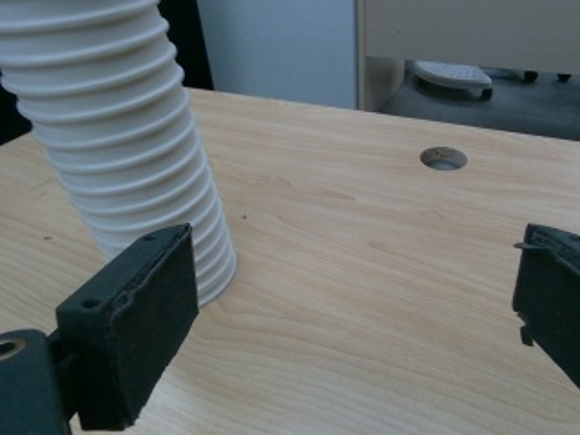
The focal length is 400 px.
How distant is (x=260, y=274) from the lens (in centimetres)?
31.5

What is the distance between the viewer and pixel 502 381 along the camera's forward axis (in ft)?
0.730

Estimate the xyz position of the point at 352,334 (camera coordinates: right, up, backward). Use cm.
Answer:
(4.2, -7.8, -26.1)

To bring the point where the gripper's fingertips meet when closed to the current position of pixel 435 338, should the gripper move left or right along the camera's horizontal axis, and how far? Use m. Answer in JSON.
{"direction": "right", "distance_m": 0.078}

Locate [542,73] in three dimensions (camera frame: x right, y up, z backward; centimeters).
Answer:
(130.9, 74.7, -193.1)

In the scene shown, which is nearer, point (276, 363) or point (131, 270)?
point (131, 270)

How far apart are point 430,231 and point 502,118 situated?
1.583 m

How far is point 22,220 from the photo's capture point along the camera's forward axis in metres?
0.415

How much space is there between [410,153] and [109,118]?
1.051 feet

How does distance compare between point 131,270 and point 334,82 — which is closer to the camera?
point 131,270

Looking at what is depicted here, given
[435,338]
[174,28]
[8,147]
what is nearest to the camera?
[435,338]

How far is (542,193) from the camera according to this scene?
35.1 centimetres

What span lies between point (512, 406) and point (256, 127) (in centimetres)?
41.6

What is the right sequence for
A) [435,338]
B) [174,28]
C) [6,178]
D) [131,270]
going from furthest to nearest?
[174,28] → [6,178] → [435,338] → [131,270]

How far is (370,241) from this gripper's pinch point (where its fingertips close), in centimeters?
22.3

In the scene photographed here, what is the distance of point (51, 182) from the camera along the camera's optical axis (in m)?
0.468

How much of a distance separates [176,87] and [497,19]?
4.513 ft

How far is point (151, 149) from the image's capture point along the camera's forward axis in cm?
22.1

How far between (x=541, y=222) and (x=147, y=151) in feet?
1.024

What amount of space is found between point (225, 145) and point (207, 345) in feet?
0.922

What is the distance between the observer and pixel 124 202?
0.756 ft

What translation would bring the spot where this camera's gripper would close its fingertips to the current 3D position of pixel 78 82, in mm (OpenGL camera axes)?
(-115, 69, -79)

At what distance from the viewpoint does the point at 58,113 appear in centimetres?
20.0

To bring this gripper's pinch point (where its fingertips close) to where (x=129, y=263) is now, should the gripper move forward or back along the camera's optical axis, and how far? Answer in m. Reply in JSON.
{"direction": "back", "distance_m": 0.032}

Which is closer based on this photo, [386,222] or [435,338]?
[435,338]

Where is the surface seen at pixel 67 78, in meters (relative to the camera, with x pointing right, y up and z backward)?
(-0.102, 0.064, -0.189)

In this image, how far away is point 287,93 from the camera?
5.820 feet
